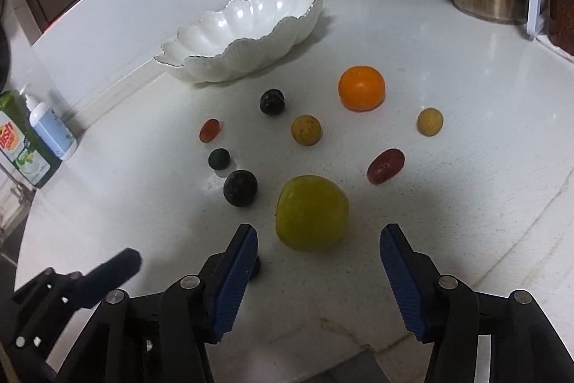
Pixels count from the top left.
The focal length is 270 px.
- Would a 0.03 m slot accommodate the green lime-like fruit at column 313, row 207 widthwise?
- No
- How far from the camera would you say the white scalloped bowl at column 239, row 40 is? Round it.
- ~28 cm
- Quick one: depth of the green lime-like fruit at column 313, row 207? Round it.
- ~15 cm
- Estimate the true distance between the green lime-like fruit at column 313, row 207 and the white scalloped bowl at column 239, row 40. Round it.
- ~22 cm
